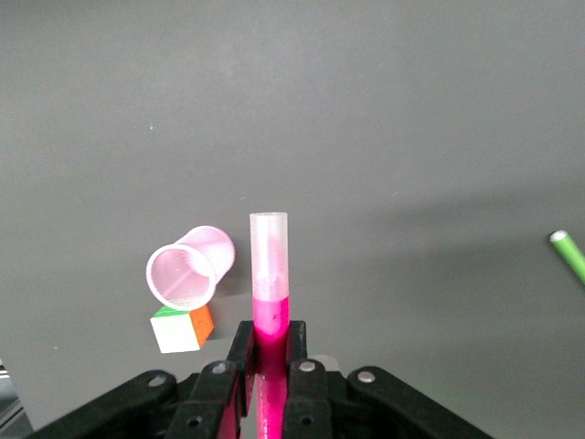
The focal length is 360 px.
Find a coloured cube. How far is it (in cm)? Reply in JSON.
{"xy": [183, 328], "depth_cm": 48.1}
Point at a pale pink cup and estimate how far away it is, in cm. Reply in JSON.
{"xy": [188, 266], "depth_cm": 49.8}
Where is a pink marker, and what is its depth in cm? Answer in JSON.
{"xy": [270, 273], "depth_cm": 14.2}
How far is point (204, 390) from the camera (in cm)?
10.7
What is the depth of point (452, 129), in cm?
43.7
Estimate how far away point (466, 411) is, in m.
0.545
